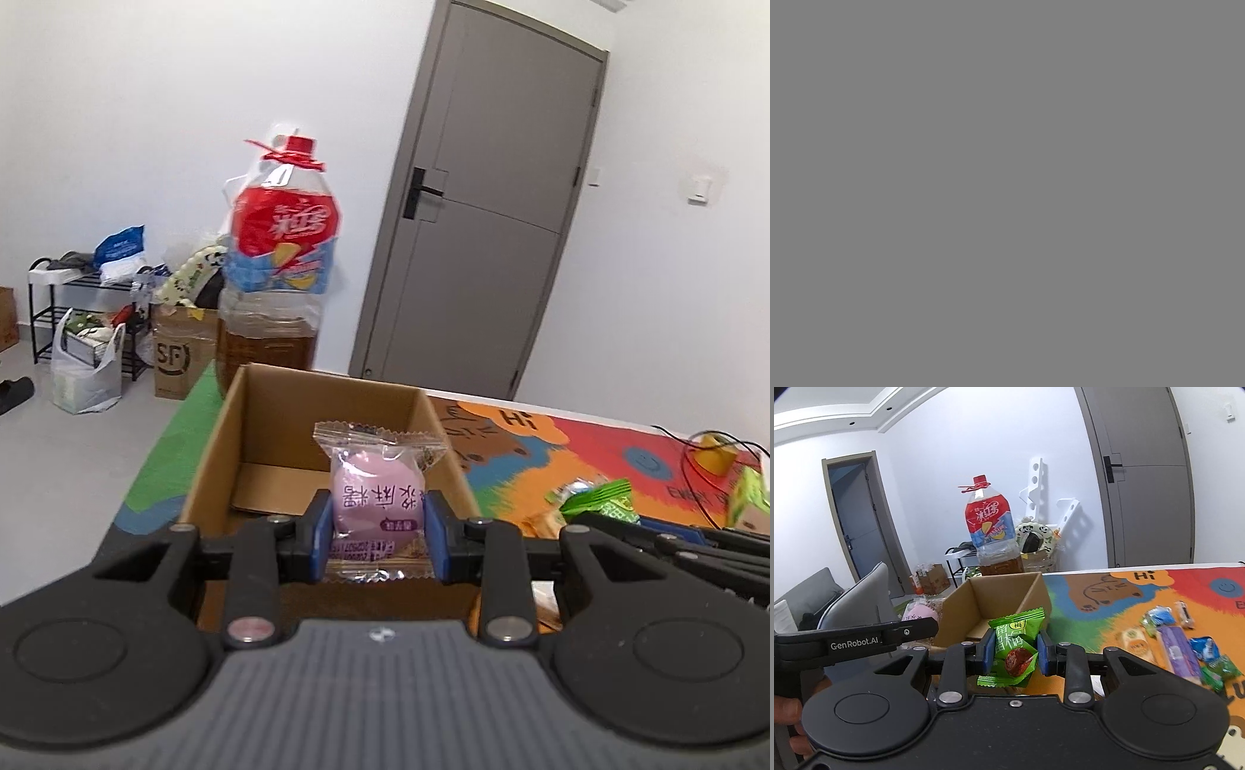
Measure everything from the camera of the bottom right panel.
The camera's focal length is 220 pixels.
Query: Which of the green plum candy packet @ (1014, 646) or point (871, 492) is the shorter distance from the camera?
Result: Of the two, the green plum candy packet @ (1014, 646) and point (871, 492), the one nearest the camera is the green plum candy packet @ (1014, 646).
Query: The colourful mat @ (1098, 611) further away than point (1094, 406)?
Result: No
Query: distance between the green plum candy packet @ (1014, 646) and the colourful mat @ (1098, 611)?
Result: The 3D distance between the green plum candy packet @ (1014, 646) and the colourful mat @ (1098, 611) comes to 0.32 metres.
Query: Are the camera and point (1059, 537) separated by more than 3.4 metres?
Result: No
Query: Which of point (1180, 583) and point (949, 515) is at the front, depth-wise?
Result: In the depth comparison of point (1180, 583) and point (949, 515), the closer one is point (1180, 583).
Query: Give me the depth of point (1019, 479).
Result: The depth at point (1019, 479) is 1.86 metres.
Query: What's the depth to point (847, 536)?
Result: The distance from the camera to point (847, 536) is 2.45 metres.
